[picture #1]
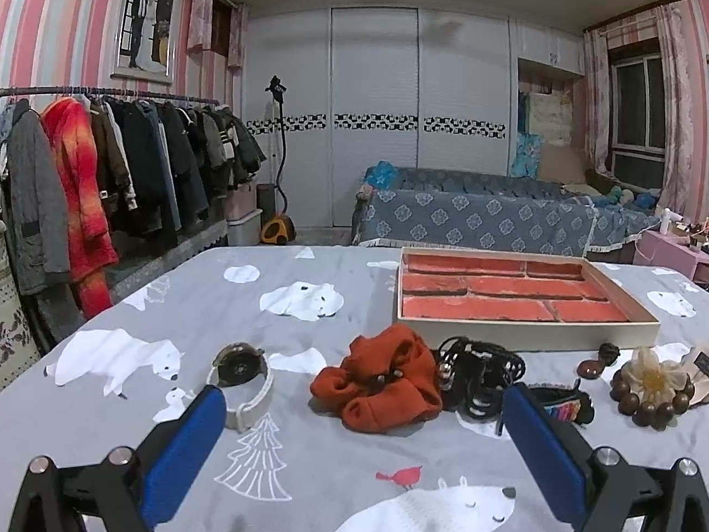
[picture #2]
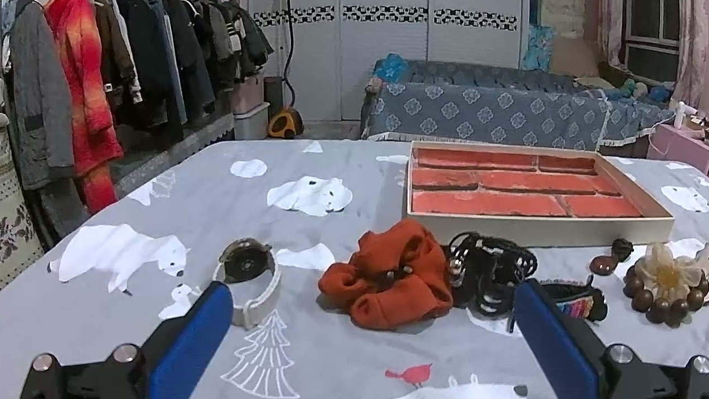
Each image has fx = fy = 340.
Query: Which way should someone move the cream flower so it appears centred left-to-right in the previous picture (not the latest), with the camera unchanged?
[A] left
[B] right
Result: A
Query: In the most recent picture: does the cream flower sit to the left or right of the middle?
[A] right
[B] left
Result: A
